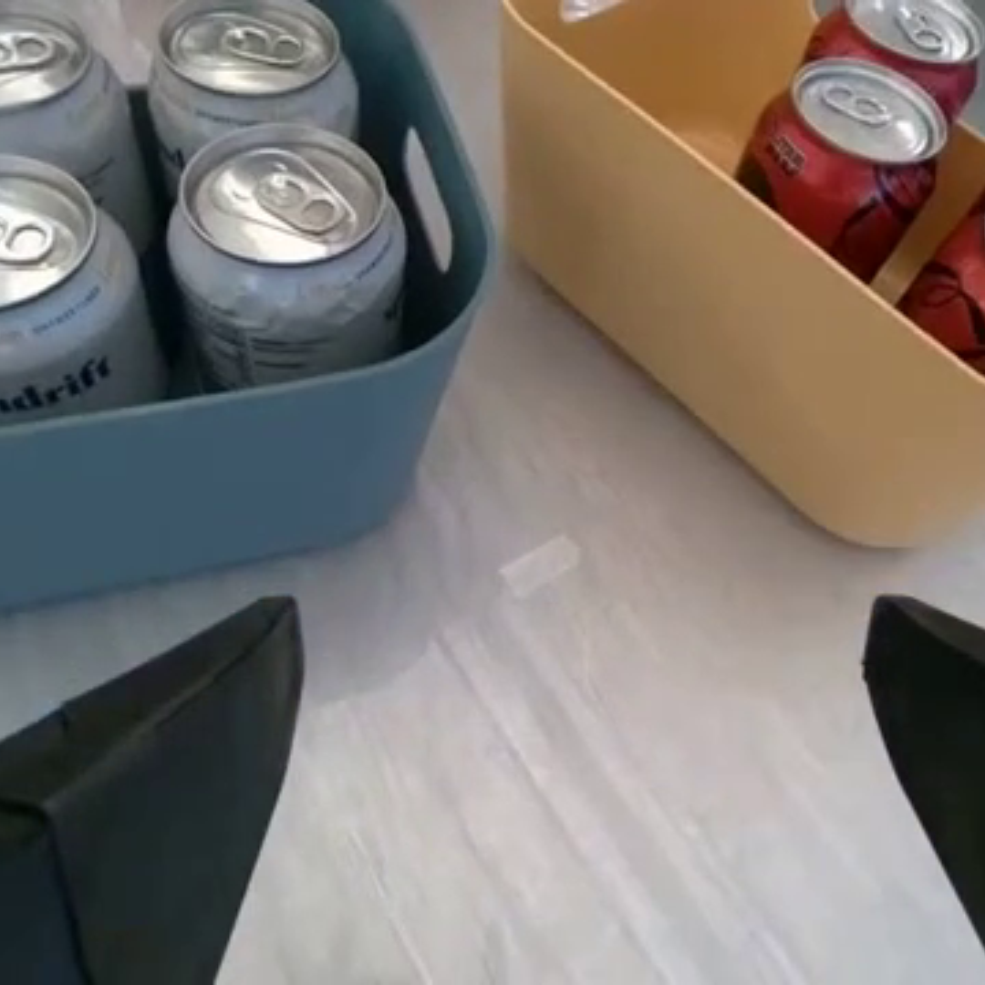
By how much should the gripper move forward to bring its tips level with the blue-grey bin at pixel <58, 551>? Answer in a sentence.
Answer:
The gripper's remaining advance to be level with the blue-grey bin at pixel <58, 551> is 12.5 cm.
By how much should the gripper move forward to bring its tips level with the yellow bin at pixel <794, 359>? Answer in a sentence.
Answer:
The gripper's remaining advance to be level with the yellow bin at pixel <794, 359> is 20.5 cm.
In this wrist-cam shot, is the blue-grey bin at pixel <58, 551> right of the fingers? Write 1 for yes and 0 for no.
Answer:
0
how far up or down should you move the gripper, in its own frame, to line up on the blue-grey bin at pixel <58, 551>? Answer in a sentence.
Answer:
The up/down offset of the blue-grey bin at pixel <58, 551> from the tool axis, in the gripper frame, is 4.5 cm down.
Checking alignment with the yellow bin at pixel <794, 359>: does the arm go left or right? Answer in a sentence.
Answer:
To line up with the yellow bin at pixel <794, 359>, the gripper must shift right.
